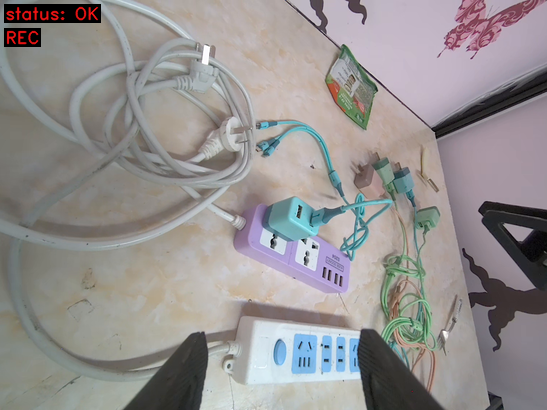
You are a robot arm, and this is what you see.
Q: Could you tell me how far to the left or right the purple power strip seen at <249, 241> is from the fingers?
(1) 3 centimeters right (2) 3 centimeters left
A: (2) 3 centimeters left
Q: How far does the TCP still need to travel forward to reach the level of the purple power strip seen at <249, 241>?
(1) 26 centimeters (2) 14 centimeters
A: (2) 14 centimeters
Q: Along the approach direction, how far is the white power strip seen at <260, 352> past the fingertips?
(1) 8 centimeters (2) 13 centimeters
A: (1) 8 centimeters
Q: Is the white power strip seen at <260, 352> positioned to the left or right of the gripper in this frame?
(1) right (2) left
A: (2) left
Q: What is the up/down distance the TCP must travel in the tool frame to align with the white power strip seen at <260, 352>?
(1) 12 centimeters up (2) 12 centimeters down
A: (2) 12 centimeters down
